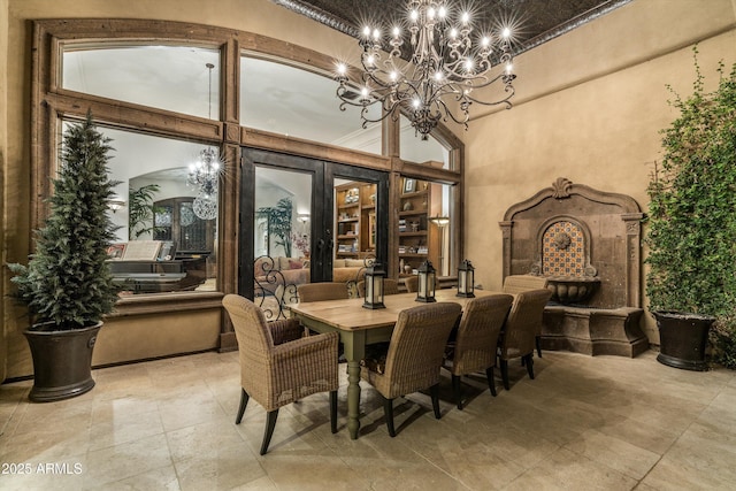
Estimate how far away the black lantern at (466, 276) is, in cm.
343.4
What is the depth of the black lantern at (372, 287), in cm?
273.0
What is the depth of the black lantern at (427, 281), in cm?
302.7
